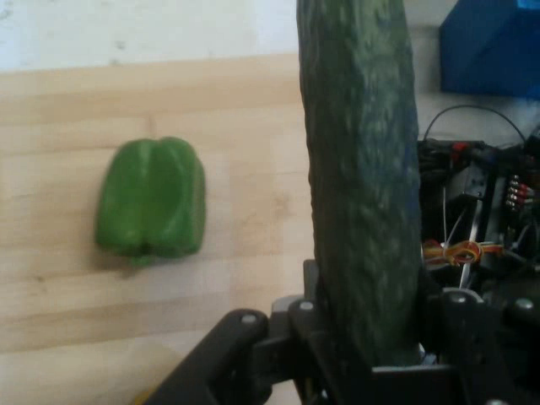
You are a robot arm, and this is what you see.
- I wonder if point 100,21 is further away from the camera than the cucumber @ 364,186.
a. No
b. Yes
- b
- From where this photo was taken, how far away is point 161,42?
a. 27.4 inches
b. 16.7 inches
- b
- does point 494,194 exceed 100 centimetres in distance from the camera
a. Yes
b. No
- b
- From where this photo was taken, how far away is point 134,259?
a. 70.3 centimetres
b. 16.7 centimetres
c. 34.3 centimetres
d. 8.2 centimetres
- c
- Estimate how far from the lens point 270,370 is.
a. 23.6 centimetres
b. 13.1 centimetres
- b
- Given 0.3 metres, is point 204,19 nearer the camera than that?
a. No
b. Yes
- a
